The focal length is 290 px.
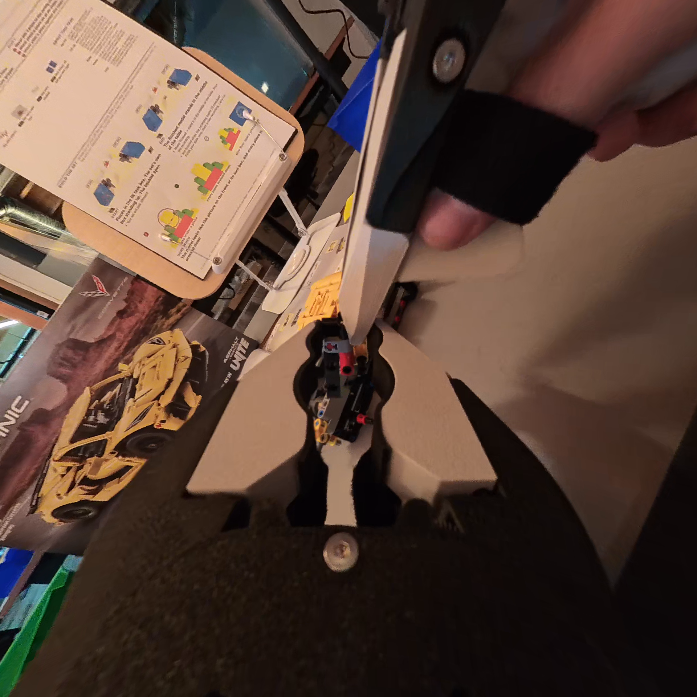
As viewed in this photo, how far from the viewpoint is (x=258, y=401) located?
3.37 inches

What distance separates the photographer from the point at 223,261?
441 millimetres

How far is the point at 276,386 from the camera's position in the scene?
0.091 meters

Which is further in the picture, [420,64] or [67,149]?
[67,149]

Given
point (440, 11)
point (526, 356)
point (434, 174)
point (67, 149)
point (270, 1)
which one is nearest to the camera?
point (440, 11)

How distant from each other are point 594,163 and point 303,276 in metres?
0.421

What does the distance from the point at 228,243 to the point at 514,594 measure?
482mm

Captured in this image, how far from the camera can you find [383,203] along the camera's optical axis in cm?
7.9

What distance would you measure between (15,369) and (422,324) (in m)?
0.510

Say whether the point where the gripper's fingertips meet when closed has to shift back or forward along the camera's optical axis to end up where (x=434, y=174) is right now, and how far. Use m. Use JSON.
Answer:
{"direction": "back", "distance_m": 0.075}

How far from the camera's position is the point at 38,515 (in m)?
0.385

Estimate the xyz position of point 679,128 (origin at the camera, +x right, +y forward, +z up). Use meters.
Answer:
(0.102, 0.090, 0.068)

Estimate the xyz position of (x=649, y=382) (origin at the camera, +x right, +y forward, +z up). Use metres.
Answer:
(0.129, 0.126, -0.015)

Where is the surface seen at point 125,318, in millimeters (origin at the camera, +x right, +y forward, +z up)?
(-330, 433, 44)

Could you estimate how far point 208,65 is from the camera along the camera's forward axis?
1.463 feet

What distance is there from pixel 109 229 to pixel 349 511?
0.505 metres

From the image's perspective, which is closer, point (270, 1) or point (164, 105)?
point (164, 105)

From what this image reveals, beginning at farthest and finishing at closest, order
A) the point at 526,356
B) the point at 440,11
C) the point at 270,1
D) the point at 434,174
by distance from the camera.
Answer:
the point at 270,1, the point at 526,356, the point at 434,174, the point at 440,11

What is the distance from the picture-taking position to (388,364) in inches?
3.98

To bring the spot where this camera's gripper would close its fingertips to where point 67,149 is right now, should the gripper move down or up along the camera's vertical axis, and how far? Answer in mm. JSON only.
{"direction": "up", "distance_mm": 271}

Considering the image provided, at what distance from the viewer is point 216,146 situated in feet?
1.473

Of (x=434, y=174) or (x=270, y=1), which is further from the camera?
(x=270, y=1)

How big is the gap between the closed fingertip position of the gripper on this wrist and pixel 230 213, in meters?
0.400

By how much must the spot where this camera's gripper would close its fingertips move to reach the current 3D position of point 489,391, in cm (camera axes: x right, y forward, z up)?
(8.5, 2.4, -4.1)

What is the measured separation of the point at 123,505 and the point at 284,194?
1.771ft

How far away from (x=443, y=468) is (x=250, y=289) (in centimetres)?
408.9

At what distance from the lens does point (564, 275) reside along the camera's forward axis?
0.578 ft
